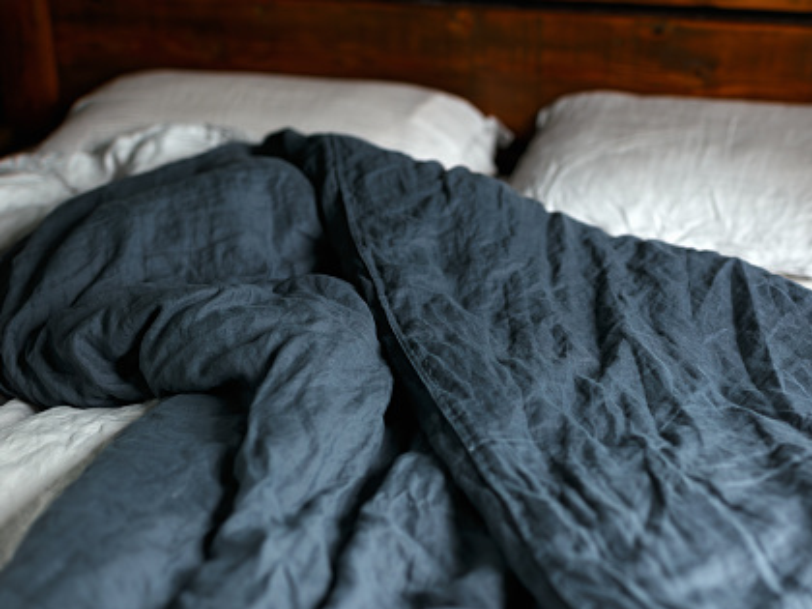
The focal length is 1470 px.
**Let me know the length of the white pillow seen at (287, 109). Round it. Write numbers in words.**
Sixty-four centimetres.

